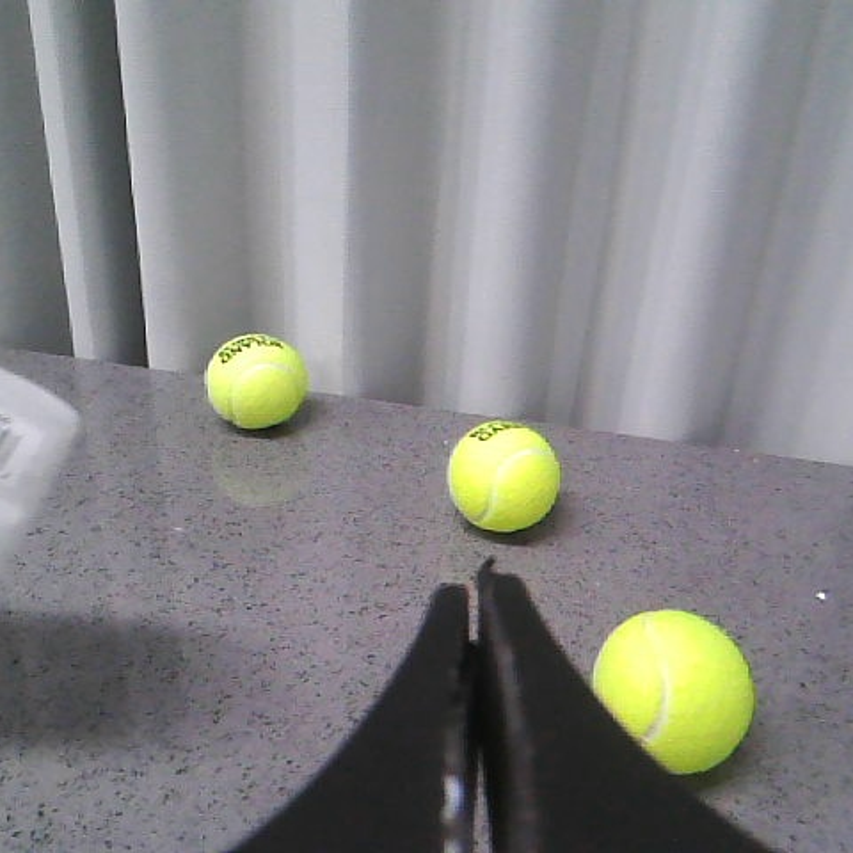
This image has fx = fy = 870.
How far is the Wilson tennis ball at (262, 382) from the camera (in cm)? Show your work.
Real size: about 6.7 cm
Edge pixels: (207, 382), (306, 382)
Size in the image = 306 - 207 = 99 px
Distance = focal length * real size / size in the image = 870 * 6.7 / 99 = 58.9 cm
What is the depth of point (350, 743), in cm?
7.7
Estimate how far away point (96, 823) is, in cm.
33.9
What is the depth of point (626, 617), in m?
0.47
